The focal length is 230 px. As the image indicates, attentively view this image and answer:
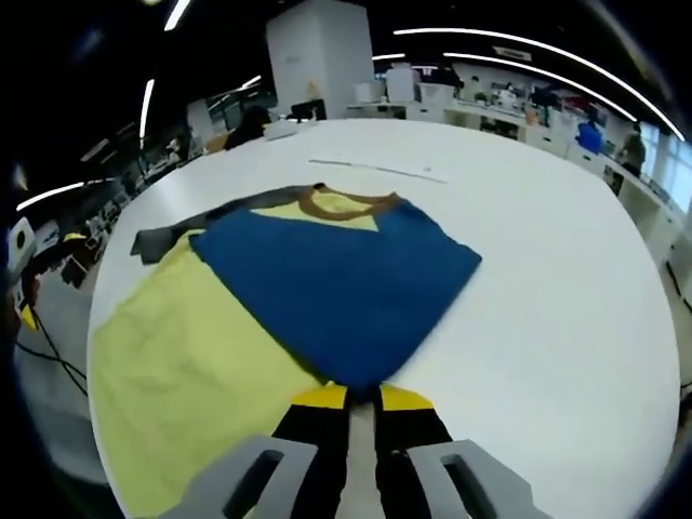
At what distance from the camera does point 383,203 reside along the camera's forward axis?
25.4 cm

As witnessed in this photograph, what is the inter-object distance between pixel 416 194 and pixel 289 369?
9.99 inches

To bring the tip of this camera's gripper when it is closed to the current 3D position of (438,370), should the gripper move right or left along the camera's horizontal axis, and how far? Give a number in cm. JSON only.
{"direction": "right", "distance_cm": 3.7}

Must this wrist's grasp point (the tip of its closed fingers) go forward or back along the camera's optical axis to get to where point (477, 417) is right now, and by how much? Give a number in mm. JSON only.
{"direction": "back", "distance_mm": 28}

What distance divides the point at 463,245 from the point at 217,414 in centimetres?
23.6

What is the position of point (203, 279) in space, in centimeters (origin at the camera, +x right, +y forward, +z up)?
(-16.2, 20.4, -0.1)

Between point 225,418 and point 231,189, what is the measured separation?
43.3 centimetres

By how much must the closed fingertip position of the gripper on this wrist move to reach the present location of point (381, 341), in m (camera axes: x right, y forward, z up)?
(0.003, 0.009, 0.017)

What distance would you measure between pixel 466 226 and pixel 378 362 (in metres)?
0.17

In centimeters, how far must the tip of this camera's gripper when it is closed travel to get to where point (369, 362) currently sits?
0.8

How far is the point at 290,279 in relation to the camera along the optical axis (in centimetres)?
18.2

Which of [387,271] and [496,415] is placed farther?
[387,271]

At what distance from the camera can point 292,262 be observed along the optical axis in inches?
7.71

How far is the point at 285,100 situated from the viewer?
8.040ft

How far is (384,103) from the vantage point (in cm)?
189.8

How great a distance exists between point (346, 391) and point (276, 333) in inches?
3.05

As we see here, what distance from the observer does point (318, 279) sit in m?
0.18

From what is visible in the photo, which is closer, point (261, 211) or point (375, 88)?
point (261, 211)

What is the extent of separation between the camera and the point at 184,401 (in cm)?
11.5

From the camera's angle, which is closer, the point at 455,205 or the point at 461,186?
the point at 455,205

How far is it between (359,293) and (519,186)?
34.4cm

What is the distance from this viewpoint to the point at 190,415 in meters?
0.11

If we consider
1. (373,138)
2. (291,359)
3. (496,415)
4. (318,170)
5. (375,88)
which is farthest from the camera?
(375,88)

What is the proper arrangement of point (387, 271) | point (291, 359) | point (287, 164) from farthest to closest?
point (287, 164)
point (387, 271)
point (291, 359)

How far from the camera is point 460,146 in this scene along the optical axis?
0.46m

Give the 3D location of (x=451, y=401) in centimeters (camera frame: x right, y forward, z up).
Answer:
(5.3, 11.0, -7.0)

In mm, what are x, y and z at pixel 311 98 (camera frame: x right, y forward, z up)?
(-587, 2256, 2324)
